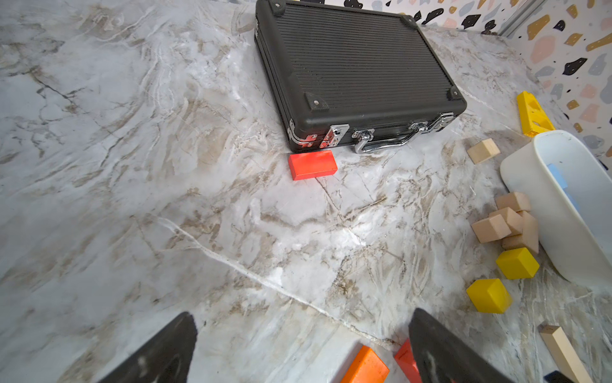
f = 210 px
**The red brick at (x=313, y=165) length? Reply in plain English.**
Taking its longest dimension, the red brick at (x=313, y=165) measures about 0.064 metres.

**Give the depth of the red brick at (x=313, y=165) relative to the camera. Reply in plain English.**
From where the picture was taken, the red brick at (x=313, y=165) is about 0.280 metres away.

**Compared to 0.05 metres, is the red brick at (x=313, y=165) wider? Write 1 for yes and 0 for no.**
0

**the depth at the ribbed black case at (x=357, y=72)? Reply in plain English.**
The depth of the ribbed black case at (x=357, y=72) is 0.296 metres.

